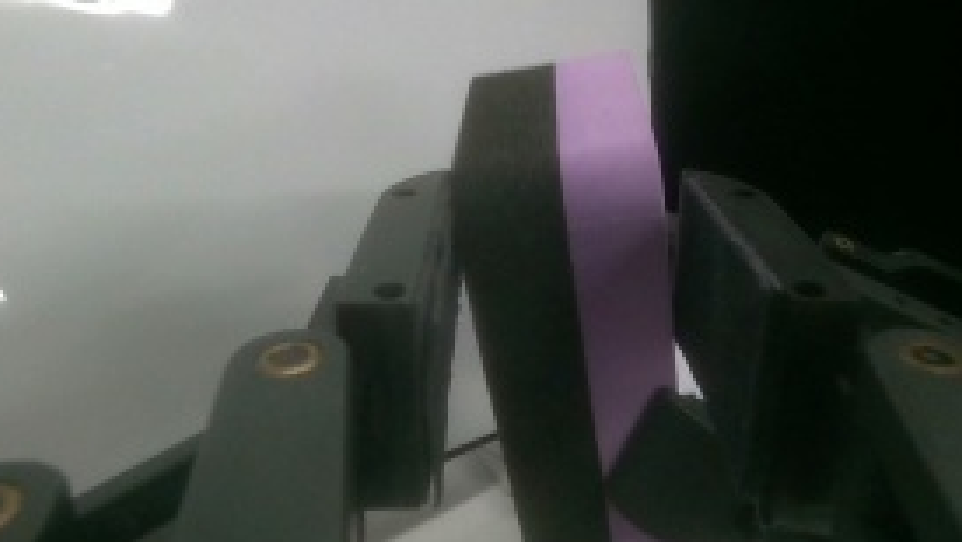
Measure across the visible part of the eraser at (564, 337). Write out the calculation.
Actual span: about 2.9 cm
Opposite edges: (480, 344), (669, 330)
Span in pixels = sqrt((669 - 480)^2 + (344 - 330)^2) = 190 px
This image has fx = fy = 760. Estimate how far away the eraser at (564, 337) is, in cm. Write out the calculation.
Distance = focal length * actual span / span in pixels = 760 * 2.9 / 190 = 11.6 cm
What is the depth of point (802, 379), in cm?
7.5
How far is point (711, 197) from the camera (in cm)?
10.2
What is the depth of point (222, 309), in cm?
17.8
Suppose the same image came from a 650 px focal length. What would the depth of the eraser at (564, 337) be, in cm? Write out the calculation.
Distance = focal length * actual span / span in pixels = 650 * 2.9 / 190 = 9.9 cm
